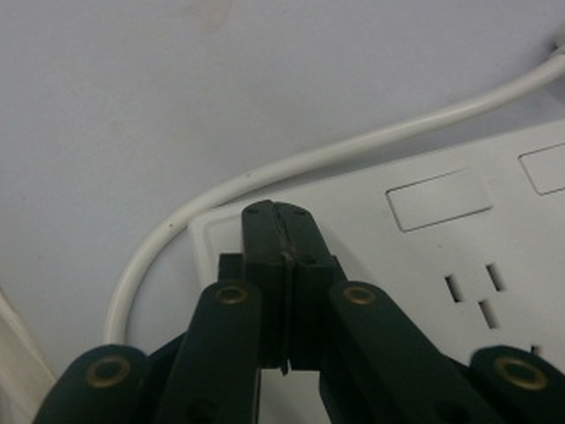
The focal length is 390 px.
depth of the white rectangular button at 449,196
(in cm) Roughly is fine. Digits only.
12
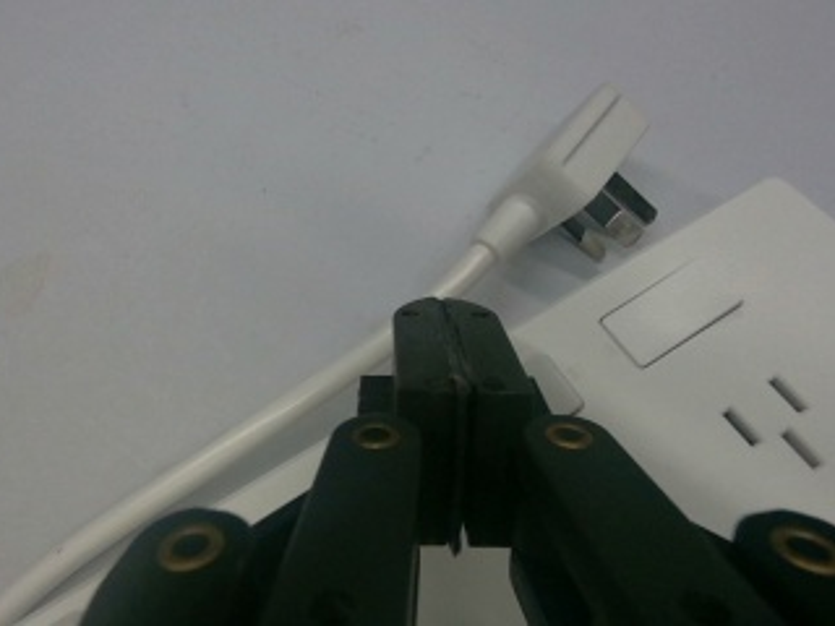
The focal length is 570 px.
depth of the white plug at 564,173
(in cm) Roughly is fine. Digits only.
13
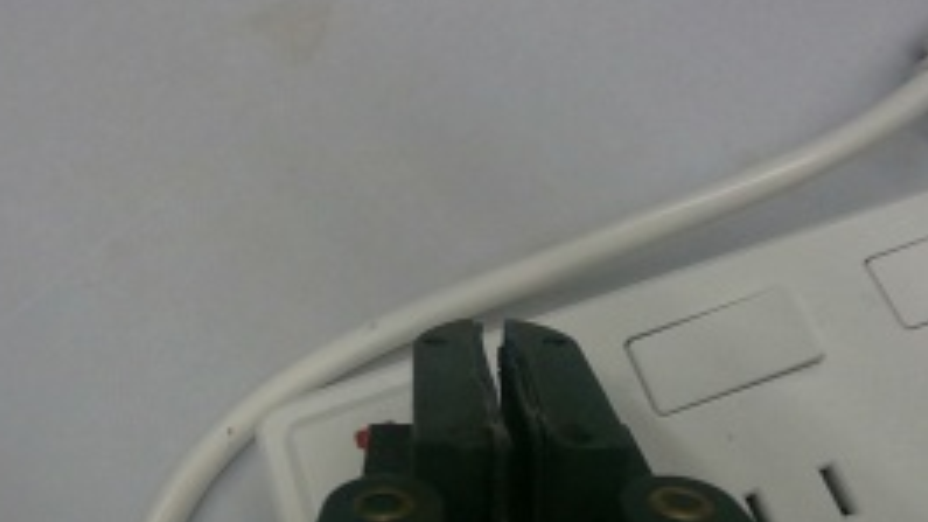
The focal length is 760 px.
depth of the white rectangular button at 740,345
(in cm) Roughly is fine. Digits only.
13
